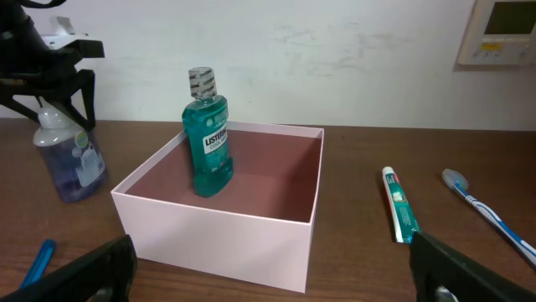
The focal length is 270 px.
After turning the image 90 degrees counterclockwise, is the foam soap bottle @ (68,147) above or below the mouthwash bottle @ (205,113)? below
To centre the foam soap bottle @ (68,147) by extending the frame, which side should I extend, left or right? left
